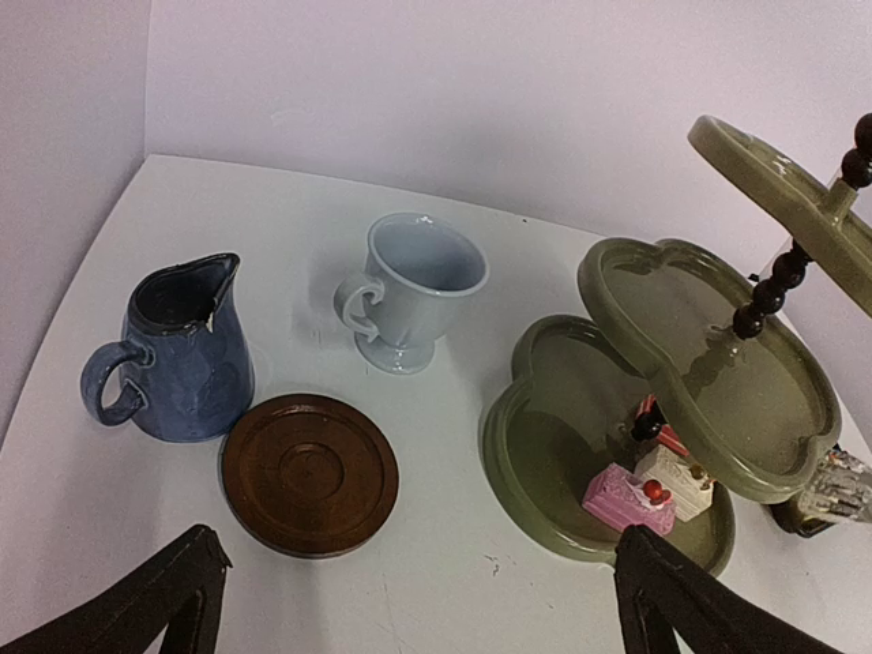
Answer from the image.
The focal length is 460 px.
> A puck slides from the dark blue glazed mug near (180, 353) horizontally toward the right border of the image. Will it go over the image's central vertical line?
Yes
> To turn away from the dark blue glazed mug near (180, 353), should the wrist camera pan left or right?
Right
